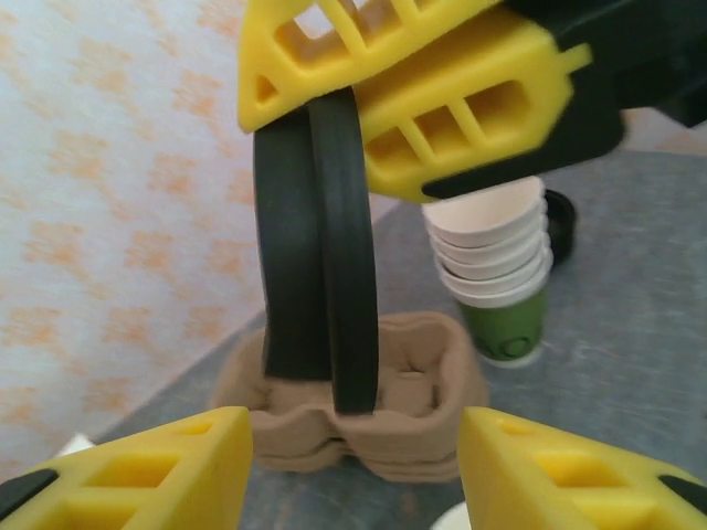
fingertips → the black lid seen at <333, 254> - 1.6 in.
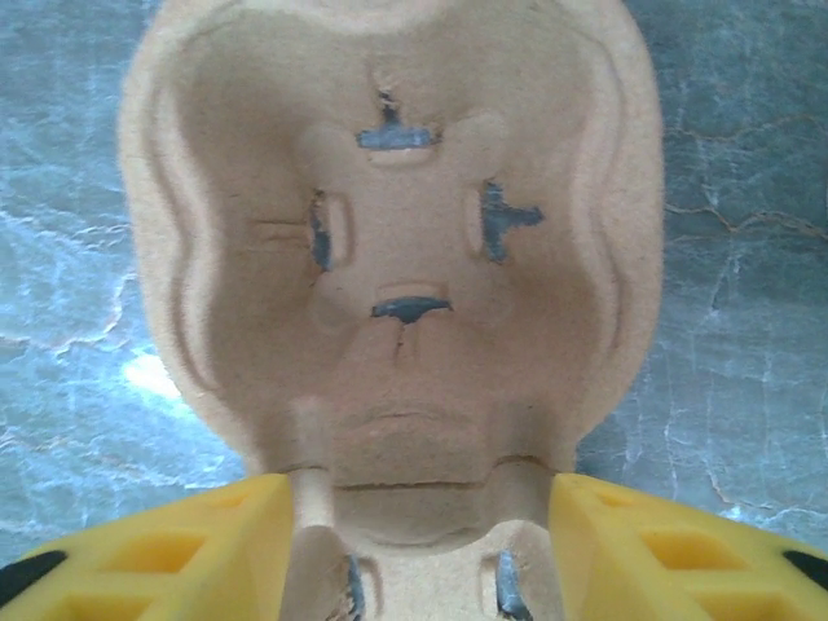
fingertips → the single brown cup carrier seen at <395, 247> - 2.8 in.
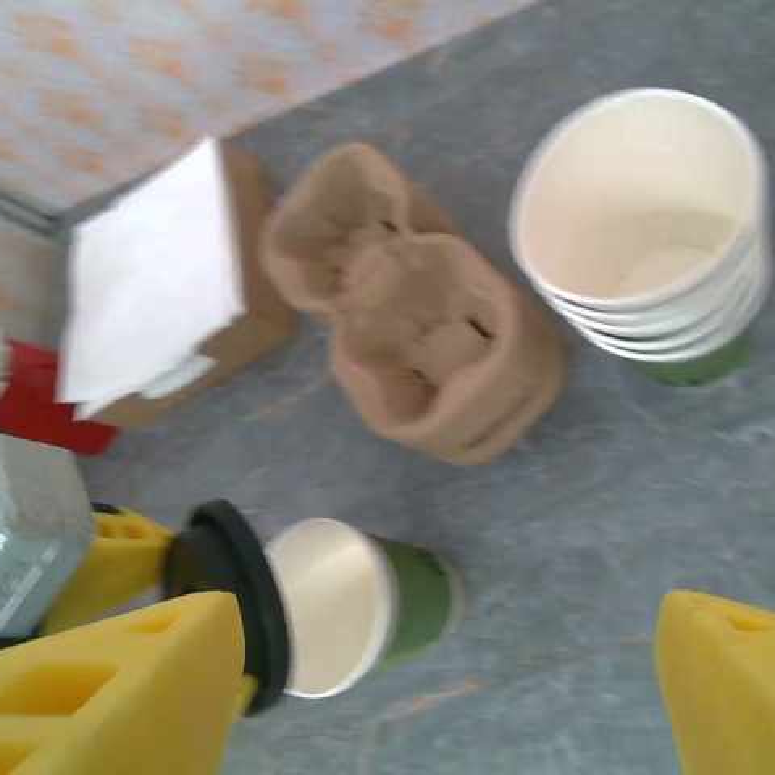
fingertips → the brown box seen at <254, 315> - 17.3 in.
